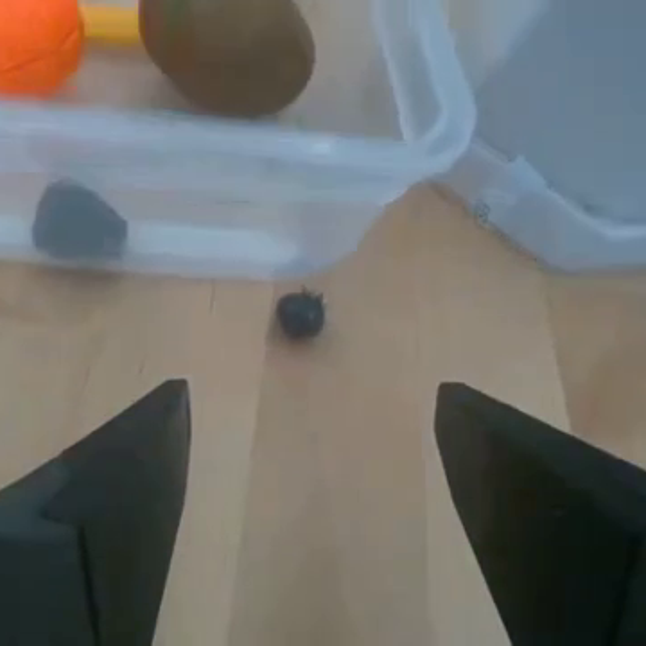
1. How much is the width of the dark berry at (304, 304)?
1.4 centimetres
2. Find the distance between the brown kiwi at (226, 45) and the camera.
Options: 18.6 centimetres | 8.6 centimetres | 4.0 centimetres | 40.1 centimetres
18.6 centimetres
3. Estimate depth: the dark berry at (304, 304).
Options: 17.4 centimetres | 38.2 centimetres
17.4 centimetres
